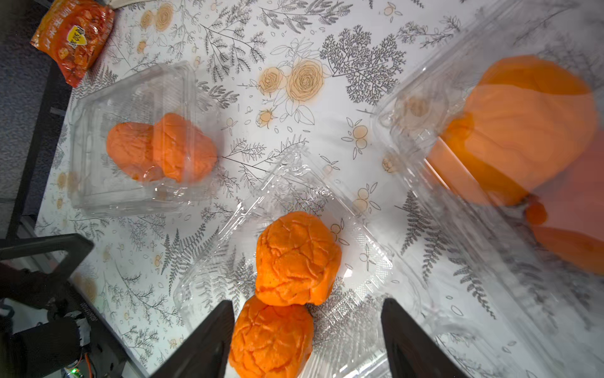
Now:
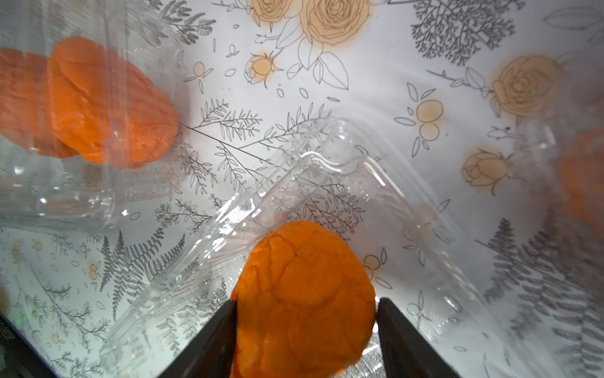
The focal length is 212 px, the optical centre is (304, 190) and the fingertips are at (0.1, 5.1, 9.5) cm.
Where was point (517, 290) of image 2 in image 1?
[424, 235]
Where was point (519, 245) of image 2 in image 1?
[421, 205]
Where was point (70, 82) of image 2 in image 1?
[167, 134]
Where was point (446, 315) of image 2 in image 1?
[383, 259]
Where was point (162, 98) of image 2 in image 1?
[209, 140]
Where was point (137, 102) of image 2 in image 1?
[197, 143]
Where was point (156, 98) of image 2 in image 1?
[206, 140]
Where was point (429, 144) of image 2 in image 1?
[362, 150]
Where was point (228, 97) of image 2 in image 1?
[246, 136]
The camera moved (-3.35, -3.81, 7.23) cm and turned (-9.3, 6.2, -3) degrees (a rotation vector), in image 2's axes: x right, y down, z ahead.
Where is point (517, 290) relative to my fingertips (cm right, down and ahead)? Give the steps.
Same point in image 1: (424, 235)
Lens distortion: small
Without the rotation = (424, 235) rotated by (9.3, -6.2, 3) degrees = (392, 204)
Parallax in x = 392 - 517 = -125 px
Pixels from centre = 392 - 304 = 88 px
Depth = (focal length * move right - pixels from centre * move ahead) / parallax = (212 * (-3.35) - 88 * 7.23) / (-125) = (-710.2 - 636.24) / (-125) = -1346.44 / (-125) = 10.8 cm
Right of the camera ≈ 10.9 cm
Down from the camera ≈ 4.8 cm
Offset = (right, down, depth) - fingertips = (10.9, 4.8, 10.8) - (0.1, 5.1, 9.5) = (10.8, -0.3, 1.3) cm
Would closing now pinch that exact spot? no
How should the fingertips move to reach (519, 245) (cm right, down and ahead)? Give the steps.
Same point in image 1: (421, 205)
Lens distortion: small
Without the rotation = (421, 205) rotated by (9.3, -6.2, 3) degrees = (393, 176)
Parallax in x = 393 - 519 = -126 px
Pixels from centre = 393 - 304 = 89 px
Depth = (focal length * move right - pixels from centre * move ahead) / parallax = (212 * (-3.35) - 89 * 7.23) / (-126) = (-710.2 - 643.47) / (-126) = -1353.67 / (-126) = 10.7 cm
Right of the camera ≈ 10.9 cm
Down from the camera ≈ 2.6 cm
Offset = (right, down, depth) - fingertips = (10.9, 2.6, 10.7) - (0.1, 5.1, 9.5) = (10.8, -2.5, 1.2) cm
Would closing now pinch that exact spot? no
